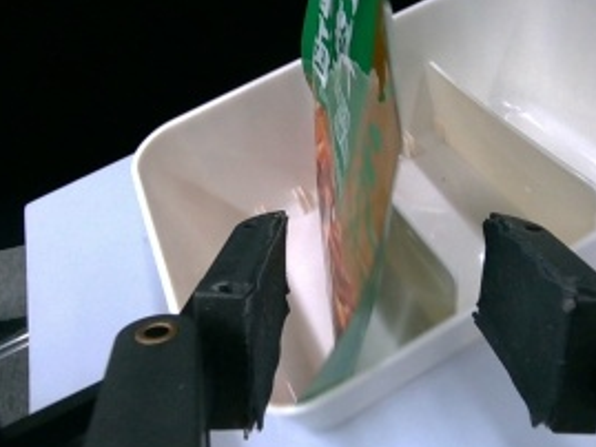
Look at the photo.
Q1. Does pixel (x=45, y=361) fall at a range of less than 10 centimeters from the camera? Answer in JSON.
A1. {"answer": false}

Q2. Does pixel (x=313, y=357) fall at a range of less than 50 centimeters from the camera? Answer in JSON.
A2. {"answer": true}

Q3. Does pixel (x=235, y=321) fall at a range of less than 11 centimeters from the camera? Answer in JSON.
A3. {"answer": true}

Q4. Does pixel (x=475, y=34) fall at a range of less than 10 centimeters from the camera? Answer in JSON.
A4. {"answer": false}

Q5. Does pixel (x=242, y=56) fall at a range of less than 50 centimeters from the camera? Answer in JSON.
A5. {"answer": false}

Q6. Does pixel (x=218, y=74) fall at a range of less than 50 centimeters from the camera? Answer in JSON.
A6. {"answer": false}

